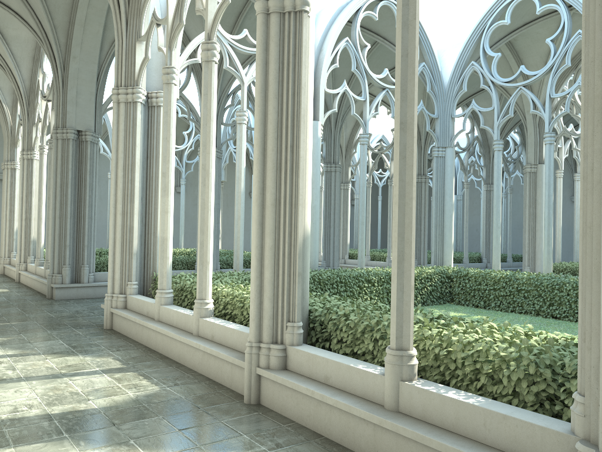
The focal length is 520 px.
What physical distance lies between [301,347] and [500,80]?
1025 cm

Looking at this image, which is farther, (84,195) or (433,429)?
(84,195)

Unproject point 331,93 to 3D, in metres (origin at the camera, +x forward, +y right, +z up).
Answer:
(11.63, 0.68, 2.96)

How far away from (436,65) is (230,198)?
1798 centimetres

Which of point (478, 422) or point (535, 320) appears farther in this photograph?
point (535, 320)

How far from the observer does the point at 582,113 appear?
2921mm

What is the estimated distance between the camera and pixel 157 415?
466 centimetres

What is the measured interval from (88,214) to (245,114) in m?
5.13

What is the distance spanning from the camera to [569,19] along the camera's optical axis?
11373 mm

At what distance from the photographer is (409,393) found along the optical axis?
12.4ft

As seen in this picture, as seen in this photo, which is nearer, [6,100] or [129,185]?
[129,185]

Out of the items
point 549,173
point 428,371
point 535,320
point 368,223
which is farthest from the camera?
point 368,223

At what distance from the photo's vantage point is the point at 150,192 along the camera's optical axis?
9.01 metres

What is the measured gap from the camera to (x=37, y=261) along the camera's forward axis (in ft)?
48.9

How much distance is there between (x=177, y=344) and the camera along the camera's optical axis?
6643mm

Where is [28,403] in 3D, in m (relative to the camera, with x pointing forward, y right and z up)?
(4.92, -2.57, -1.67)

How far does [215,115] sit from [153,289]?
11.9 ft

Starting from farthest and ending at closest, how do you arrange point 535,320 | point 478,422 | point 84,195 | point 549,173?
point 84,195
point 549,173
point 535,320
point 478,422

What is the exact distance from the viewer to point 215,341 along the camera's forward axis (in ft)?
20.2

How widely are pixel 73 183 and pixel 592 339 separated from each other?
1221 centimetres

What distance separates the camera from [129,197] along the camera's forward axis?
8736mm

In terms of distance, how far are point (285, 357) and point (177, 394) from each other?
124cm

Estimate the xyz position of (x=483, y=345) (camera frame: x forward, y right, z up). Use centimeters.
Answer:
(383, 134, -88)
